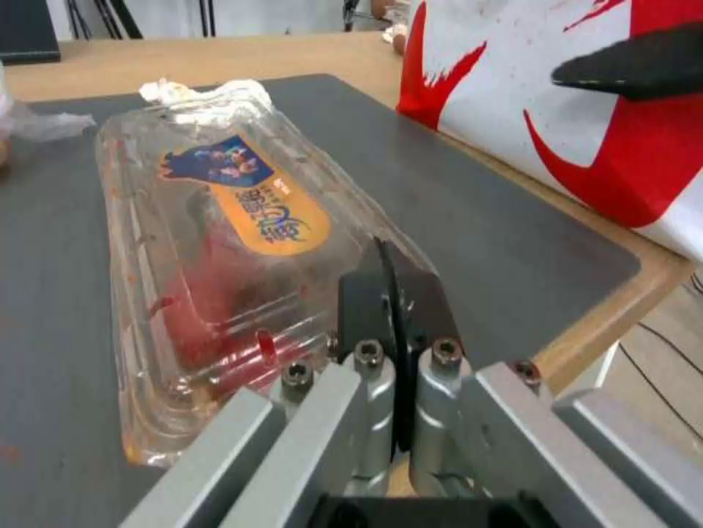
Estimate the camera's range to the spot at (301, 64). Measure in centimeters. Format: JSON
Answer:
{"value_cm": 52.5}
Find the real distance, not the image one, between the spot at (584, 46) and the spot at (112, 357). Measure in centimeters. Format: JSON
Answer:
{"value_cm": 26.7}
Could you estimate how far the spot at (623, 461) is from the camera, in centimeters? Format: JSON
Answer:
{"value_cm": 7.1}
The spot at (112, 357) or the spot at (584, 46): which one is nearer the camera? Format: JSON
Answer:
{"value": "spot at (112, 357)"}
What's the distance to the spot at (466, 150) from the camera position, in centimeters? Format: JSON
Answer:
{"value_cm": 31.3}
